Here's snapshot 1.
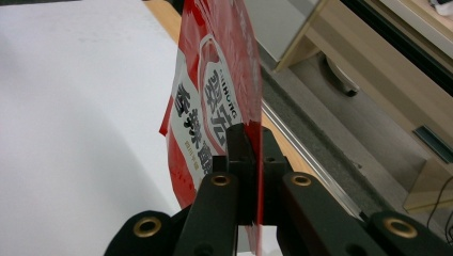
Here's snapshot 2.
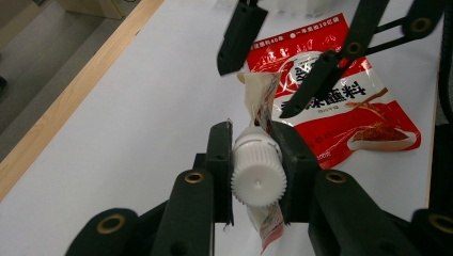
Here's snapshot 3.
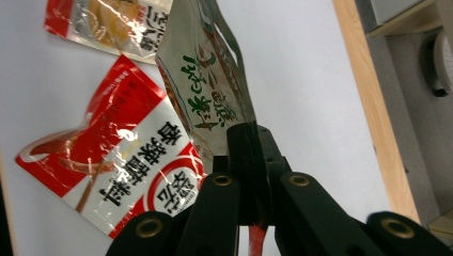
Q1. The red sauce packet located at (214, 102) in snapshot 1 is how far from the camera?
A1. Somewhere near 5.5 in.

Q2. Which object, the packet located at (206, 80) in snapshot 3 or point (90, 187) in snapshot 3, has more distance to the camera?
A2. Point (90, 187) in snapshot 3, it's more distant.

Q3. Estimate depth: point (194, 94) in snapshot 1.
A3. Point (194, 94) in snapshot 1 sits about 6.7 in away.

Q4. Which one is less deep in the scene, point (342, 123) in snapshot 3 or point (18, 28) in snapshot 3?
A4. I'd say point (18, 28) in snapshot 3.

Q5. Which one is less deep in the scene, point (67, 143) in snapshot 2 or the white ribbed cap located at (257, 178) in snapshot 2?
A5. I'd say the white ribbed cap located at (257, 178) in snapshot 2.

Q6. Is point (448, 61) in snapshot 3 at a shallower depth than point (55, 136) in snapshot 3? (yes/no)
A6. no

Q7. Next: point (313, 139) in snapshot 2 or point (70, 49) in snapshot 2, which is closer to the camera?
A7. Looks like point (313, 139) in snapshot 2.

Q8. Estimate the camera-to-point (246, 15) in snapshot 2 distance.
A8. 4.7 in from the camera.

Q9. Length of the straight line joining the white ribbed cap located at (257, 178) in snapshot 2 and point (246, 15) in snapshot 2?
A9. It comes to 3.4 in.

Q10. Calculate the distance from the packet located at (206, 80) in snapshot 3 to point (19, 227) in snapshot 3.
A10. Just about 9.7 in.

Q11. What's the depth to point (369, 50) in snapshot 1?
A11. Maybe 45.8 in.

